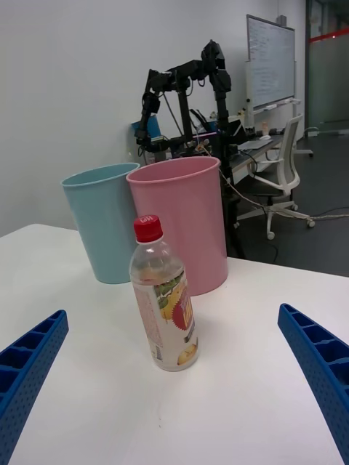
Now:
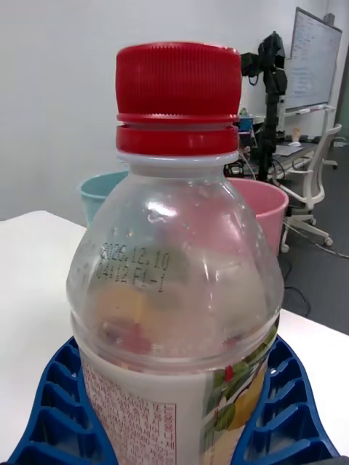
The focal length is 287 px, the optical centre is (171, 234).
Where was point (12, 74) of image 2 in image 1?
out of view
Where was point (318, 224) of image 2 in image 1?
[300, 209]
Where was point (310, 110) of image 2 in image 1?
[277, 105]
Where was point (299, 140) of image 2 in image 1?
[269, 133]
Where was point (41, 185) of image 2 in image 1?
[32, 206]
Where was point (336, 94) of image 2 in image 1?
[301, 88]
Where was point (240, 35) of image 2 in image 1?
[199, 46]
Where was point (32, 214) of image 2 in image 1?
[26, 228]
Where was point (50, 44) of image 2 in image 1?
[23, 78]
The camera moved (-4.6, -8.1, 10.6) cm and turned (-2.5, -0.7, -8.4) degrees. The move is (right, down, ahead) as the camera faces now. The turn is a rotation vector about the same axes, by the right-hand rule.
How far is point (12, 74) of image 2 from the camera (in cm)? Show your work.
Same point in image 1: out of view, so can't triangulate
Depth by eye ~ 126.8 cm
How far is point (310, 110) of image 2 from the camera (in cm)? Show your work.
Same point in image 1: (277, 105)
Lens distortion: small
Corrected for the turn = (277, 105) rotated by (2.5, 0.7, 8.4) degrees = (302, 107)
Disparity in x = 302 - 310 = -8 px, too small to triangulate
Depth by eye ~ 347.6 cm
